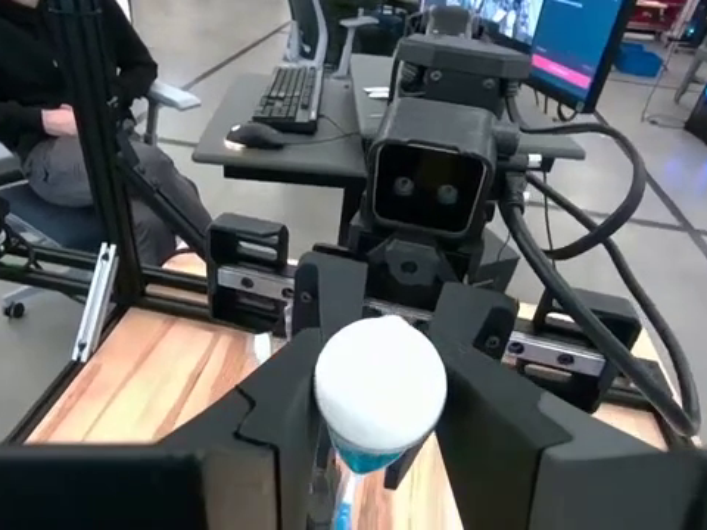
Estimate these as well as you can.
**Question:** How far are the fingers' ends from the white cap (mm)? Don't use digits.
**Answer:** twenty-nine millimetres

